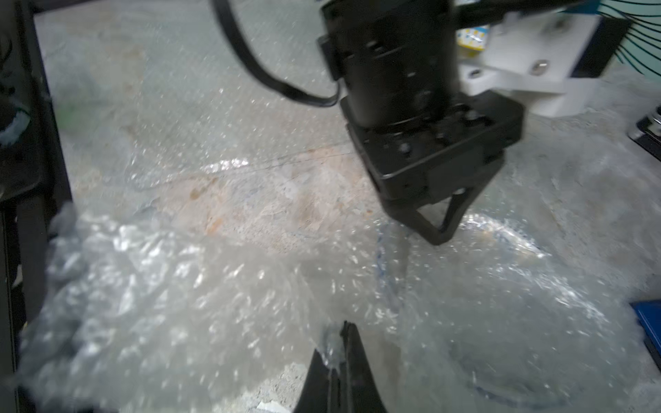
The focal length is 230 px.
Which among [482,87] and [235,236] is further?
[235,236]

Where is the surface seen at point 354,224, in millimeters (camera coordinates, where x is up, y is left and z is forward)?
(-18, -18, 223)

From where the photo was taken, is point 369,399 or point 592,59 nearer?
point 369,399

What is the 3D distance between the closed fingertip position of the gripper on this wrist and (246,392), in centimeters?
11.7

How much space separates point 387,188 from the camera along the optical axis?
10.5 centimetres

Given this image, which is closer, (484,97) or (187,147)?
(484,97)

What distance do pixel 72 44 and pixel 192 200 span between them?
13.32 inches

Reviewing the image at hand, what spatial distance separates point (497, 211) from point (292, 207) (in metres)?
0.210

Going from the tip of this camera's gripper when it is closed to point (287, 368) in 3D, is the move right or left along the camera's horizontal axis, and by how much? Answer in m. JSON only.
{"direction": "left", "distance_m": 0.036}

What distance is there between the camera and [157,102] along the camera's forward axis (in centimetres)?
28.5

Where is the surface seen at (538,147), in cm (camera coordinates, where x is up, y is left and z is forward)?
(6.5, -25.1, 28.5)

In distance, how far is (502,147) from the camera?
0.343 ft

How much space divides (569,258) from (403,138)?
234 mm

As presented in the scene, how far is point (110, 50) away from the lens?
13.01 inches

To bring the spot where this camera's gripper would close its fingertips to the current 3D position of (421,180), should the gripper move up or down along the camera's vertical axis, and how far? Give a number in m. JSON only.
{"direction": "up", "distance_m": 0.061}

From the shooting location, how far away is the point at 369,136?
4.78 inches

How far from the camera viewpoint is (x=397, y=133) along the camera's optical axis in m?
0.114

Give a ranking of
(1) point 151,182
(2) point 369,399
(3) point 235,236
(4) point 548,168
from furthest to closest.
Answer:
(4) point 548,168 > (1) point 151,182 > (3) point 235,236 > (2) point 369,399

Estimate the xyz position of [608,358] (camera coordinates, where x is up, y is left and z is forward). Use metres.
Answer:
(-0.108, -0.205, 0.173)

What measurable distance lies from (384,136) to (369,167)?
0.016 metres

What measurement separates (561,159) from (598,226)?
0.083 metres

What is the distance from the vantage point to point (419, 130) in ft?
0.364

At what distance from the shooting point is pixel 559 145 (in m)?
0.289

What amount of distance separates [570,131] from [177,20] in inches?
23.42

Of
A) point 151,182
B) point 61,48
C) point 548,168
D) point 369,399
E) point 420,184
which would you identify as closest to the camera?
point 369,399

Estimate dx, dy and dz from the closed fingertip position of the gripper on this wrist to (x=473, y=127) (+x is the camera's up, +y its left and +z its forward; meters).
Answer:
(0.082, -0.060, 0.006)

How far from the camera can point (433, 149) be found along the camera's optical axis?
10.1 cm
